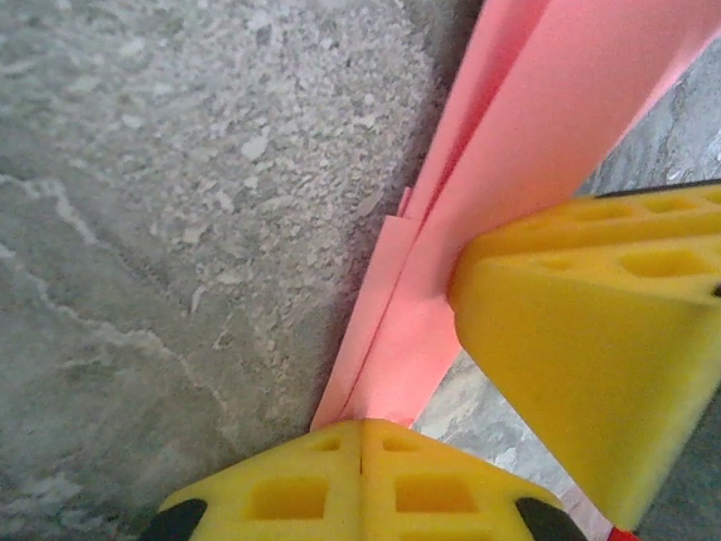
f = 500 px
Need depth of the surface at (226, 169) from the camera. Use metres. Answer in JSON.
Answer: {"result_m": 0.06}
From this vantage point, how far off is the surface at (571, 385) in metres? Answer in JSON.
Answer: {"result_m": 0.07}
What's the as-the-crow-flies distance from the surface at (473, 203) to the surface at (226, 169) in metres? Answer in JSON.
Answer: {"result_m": 0.05}
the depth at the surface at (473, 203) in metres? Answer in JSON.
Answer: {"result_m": 0.09}
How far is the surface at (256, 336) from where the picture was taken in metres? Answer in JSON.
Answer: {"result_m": 0.07}
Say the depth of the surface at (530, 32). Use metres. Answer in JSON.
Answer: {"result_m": 0.08}
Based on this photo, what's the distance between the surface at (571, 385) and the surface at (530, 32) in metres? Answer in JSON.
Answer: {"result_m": 0.06}
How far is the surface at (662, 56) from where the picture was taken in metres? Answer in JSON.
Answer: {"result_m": 0.09}
